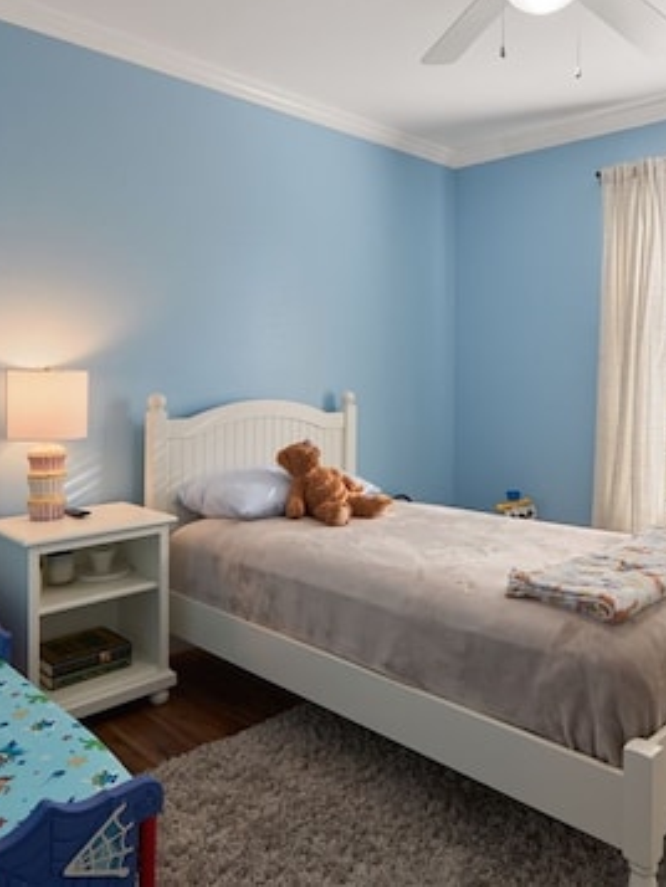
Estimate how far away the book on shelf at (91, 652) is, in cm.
279.3
